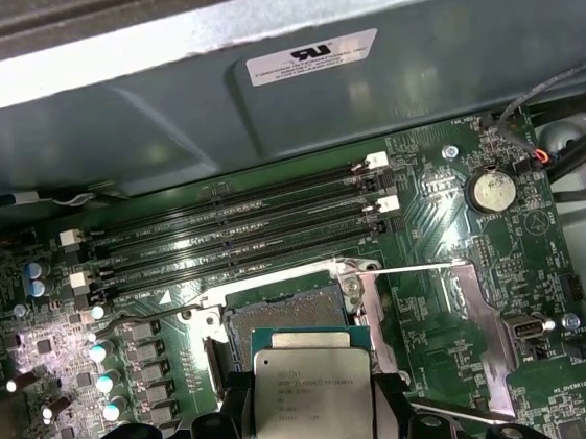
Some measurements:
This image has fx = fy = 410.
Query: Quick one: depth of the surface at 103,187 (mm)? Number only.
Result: 186
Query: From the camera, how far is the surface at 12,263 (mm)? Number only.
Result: 206
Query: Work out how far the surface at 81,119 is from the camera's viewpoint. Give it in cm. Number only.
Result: 10.2
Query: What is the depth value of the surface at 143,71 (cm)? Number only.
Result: 6.0
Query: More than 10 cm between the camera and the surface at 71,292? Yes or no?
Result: yes
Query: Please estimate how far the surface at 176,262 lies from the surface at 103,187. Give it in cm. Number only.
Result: 4.9
